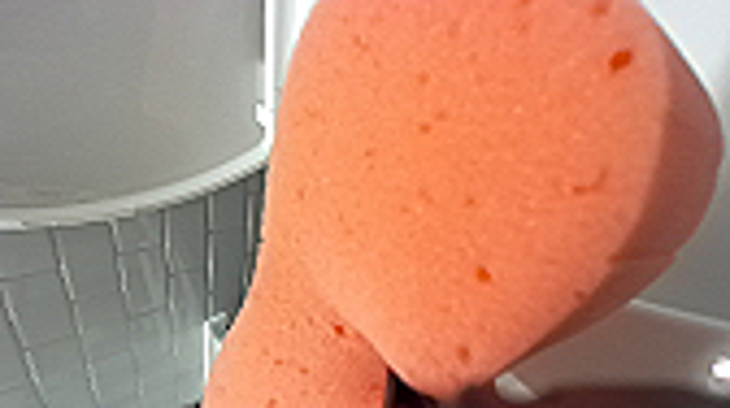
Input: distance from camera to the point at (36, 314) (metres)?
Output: around 0.623 metres
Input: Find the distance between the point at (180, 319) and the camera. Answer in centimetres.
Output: around 81.7 centimetres
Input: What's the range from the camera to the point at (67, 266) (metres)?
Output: around 0.618 metres
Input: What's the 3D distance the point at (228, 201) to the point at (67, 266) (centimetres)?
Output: around 27.9 centimetres
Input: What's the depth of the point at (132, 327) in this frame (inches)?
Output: around 29.7 inches
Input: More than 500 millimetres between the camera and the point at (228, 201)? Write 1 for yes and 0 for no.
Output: 1
